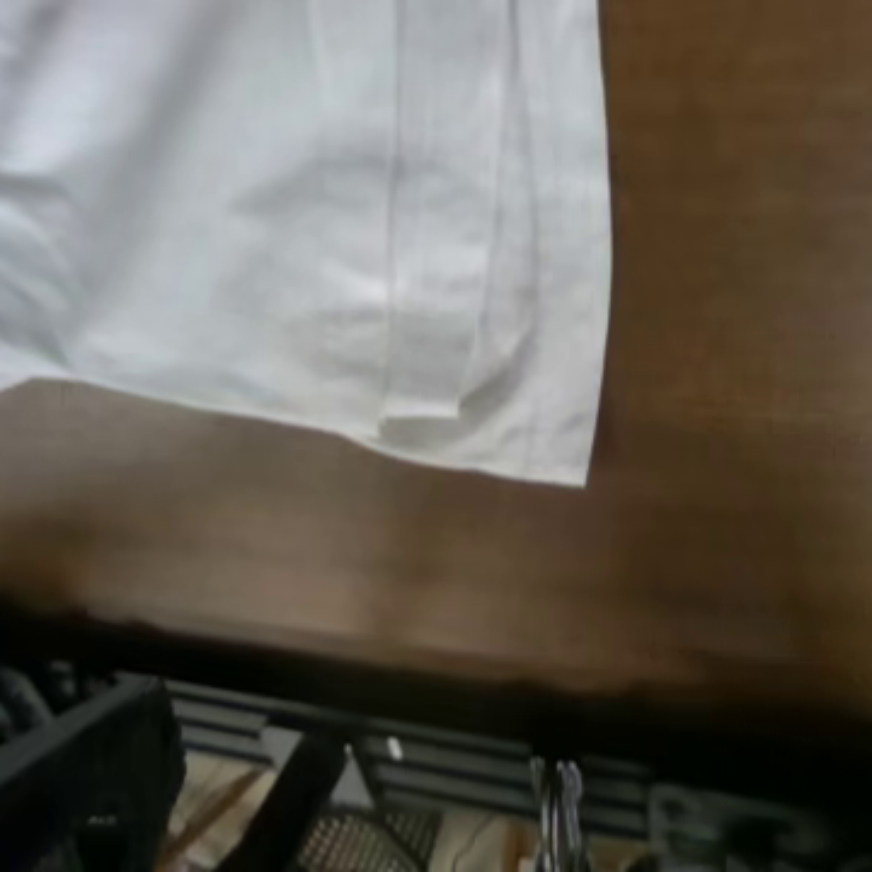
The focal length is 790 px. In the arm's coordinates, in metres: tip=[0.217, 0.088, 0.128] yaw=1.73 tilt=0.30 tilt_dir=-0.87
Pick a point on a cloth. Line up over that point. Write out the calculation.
Cloth: pixel (243, 207)
Where the gripper would land: (682, 286)
Error right in the picture ≈ -0.128 m
Error up in the picture ≈ 0.010 m
Picture right, in the arm's axes = (cos(yaw), sin(yaw)) = (cos(1.73), sin(1.73)) = (-0.159, 0.987)
Picture up, in the arm's axes = (-sin(yaw), cos(yaw)) = (-0.987, -0.159)
Move = error right · picture right + error up · picture up = -0.128 · (-0.159, 0.987) + 0.010 · (-0.987, -0.159) = (0.010, -0.128) m
Target = tip + move = (0.217, 0.088) + (0.010, -0.128) = (0.227, -0.040) m
Length of the move = √(0.010² + (-0.128)²) = 0.128 m
Lined up already (within 0.02 m)? 0.128 ≥ 0.02, so no
